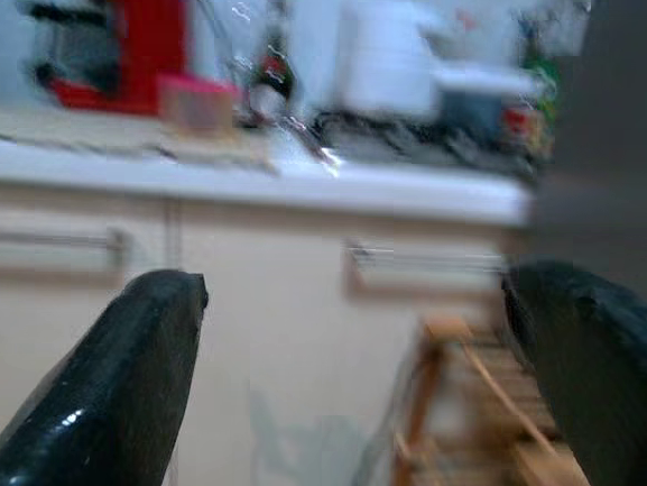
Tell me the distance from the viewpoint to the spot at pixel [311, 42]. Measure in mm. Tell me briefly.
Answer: It's 965 mm away.
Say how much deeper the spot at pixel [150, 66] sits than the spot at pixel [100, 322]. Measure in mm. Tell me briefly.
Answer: 710 mm behind.
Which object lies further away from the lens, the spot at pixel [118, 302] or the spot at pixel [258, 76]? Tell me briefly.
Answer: That would be the spot at pixel [258, 76].
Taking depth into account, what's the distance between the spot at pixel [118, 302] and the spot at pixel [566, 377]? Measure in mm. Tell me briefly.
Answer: I get 78 mm.
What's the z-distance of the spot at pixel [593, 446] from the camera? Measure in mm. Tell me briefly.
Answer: Maybe 73 mm.
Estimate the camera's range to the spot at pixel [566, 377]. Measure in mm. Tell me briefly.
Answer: Depth: 78 mm.
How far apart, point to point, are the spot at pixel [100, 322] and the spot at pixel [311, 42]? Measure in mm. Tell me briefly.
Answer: Best guess: 997 mm.
